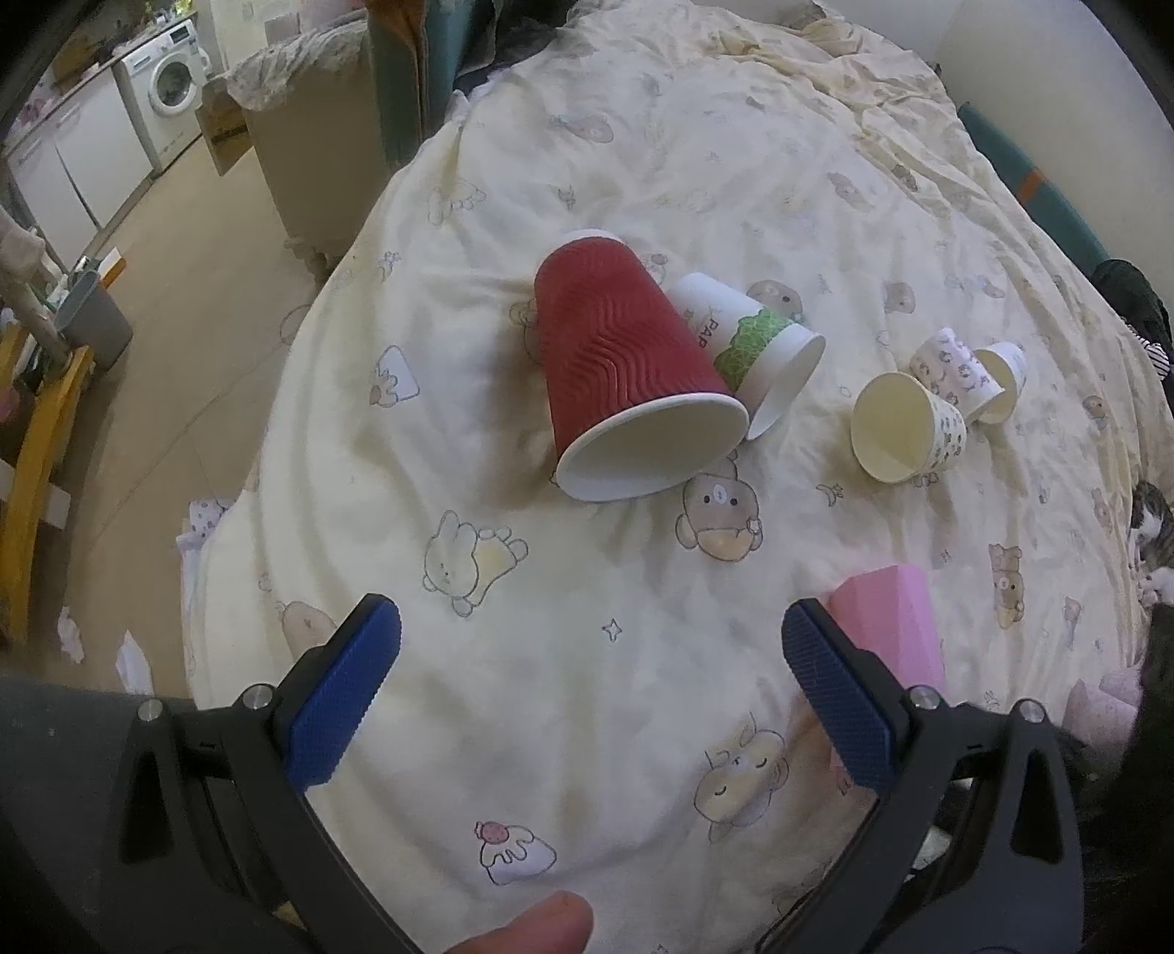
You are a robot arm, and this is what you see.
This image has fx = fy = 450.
Suppose the frame were flipped horizontally; would the pale patterned cup at [943, 362] then be rightward of the red cup at [642, 412]?
No.

If this photo were rotated 90 degrees counterclockwise, would the red cup at [642, 412] end up above or below the cartoon-print cup at [907, 432]?
Below.

A shout from the camera bounces off each object. Which of the cartoon-print cup at [907, 432] or the red cup at [642, 412] sends its echo back slower?
The cartoon-print cup.

